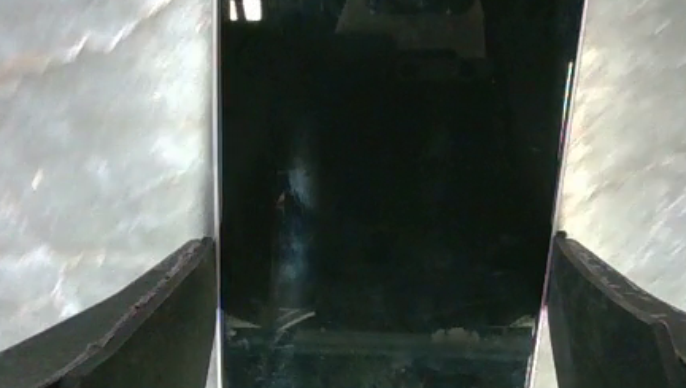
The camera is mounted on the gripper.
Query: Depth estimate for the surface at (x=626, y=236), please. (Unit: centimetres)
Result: 15.0 centimetres
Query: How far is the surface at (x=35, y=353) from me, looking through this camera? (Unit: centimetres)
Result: 9.0 centimetres
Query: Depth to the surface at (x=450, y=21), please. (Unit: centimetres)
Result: 13.4 centimetres
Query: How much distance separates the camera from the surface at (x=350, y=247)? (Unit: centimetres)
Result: 15.0 centimetres
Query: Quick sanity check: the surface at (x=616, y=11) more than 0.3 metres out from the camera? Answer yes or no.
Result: no
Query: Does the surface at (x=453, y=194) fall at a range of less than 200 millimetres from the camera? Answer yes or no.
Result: yes
